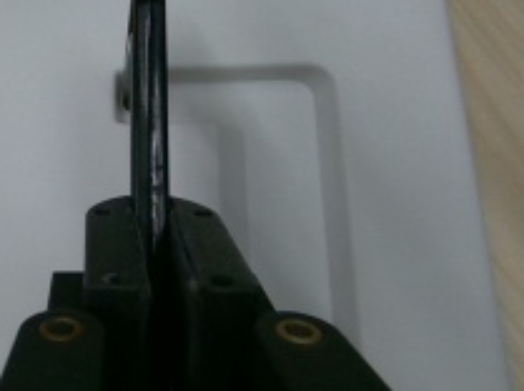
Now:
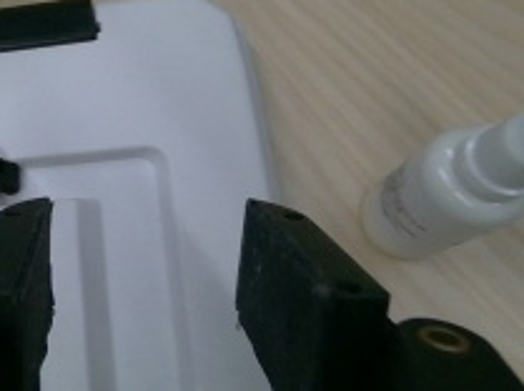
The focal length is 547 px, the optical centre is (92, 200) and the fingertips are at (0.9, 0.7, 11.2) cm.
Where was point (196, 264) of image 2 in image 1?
[367, 214]
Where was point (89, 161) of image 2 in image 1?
[232, 80]
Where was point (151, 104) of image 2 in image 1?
[316, 13]
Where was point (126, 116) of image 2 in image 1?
[284, 26]
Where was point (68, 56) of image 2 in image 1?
out of view
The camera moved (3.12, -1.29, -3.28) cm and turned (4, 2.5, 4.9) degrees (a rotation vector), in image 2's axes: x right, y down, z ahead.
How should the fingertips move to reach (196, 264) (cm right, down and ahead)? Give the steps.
In image 1: (367, 214)
Lens distortion: small
With the camera's turn undone = (367, 214) rotated by (-4, -2.5, -4.9) degrees = (340, 229)
Disparity in x = 340 - 196 = 144 px
Pixels from centre = 340 - 92 = 248 px
Depth = (focal length * move right - pixels from centre * move ahead) / disparity = (547 * 3.12 - 248 * (-3.28)) / 144 = (1706.64 - (-813.44)) / 144 = 2520.08 / 144 = 17.5 cm
Right of the camera = (x - centre x) * depth / focal length = (196 - 92) * 17.5 / 547 = 3.3 cm
Down from the camera = (y - centre y) * depth / focal length = (264 - 200) * 17.5 / 547 = 2.0 cm
From the fingertips = (right, down, depth) - fingertips = (3.3, 2.0, 17.5) - (0.9, 0.7, 11.2) = (2.4, 1.3, 6.3) cm
Between the fingers? no
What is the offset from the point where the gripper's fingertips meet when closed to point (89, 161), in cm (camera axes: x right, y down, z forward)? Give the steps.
In image 1: (232, 80)
Lens distortion: small
With the camera's turn undone = (232, 80) rotated by (-4, -2.5, -4.9) degrees = (196, 110)
Disparity in x = 196 - 89 = 107 px
Pixels from centre = 196 - 92 = 104 px
Depth = (focal length * move right - pixels from centre * move ahead) / disparity = (547 * 3.12 - 104 * (-3.28)) / 107 = (1706.64 - (-341.12)) / 107 = 2047.76 / 107 = 19.1 cm
Right of the camera = (x - centre x) * depth / focal length = (89 - 92) * 19.1 / 547 = -0.1 cm
Down from the camera = (y - centre y) * depth / focal length = (161 - 200) * 19.1 / 547 = -1.4 cm
From the fingertips = (right, down, depth) - fingertips = (-0.1, -1.4, 19.1) - (0.9, 0.7, 11.2) = (-1.0, -2.1, 7.9) cm
Between the fingers? no
